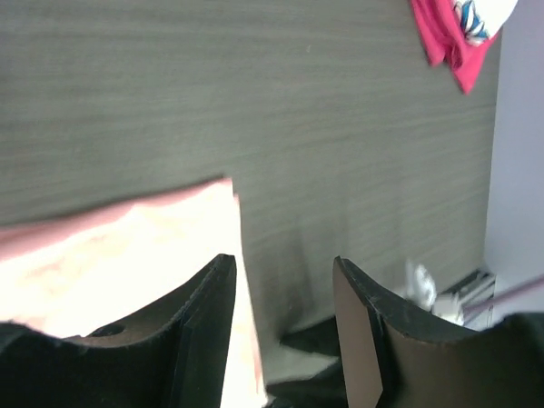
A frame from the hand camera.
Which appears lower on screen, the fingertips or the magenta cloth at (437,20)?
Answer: The fingertips are lower in the photo.
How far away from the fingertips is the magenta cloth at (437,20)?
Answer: The Euclidean distance from the gripper fingertips to the magenta cloth at (437,20) is 41.6cm.
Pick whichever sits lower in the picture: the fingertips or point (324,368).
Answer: In the picture, point (324,368) appears lower than the fingertips.
